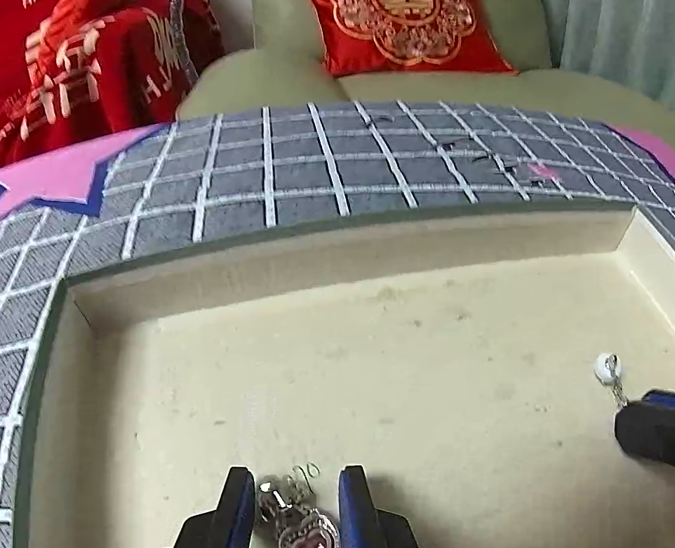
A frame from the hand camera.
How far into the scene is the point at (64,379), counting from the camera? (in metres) 0.129
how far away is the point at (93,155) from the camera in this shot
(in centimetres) 31.6
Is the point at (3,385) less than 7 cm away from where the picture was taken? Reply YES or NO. NO
